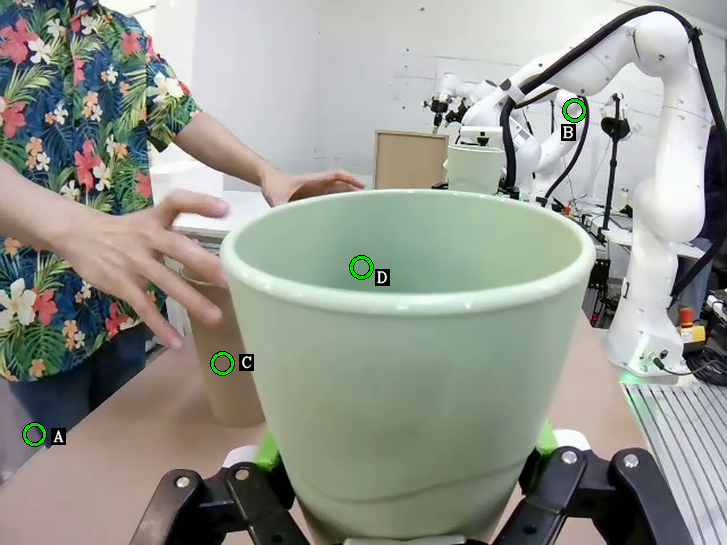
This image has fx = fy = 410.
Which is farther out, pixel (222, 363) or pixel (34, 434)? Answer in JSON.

{"estimate": "pixel (34, 434)"}

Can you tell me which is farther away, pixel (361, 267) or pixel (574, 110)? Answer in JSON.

{"estimate": "pixel (574, 110)"}

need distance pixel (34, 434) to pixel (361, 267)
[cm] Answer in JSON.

{"estimate_cm": 206.4}

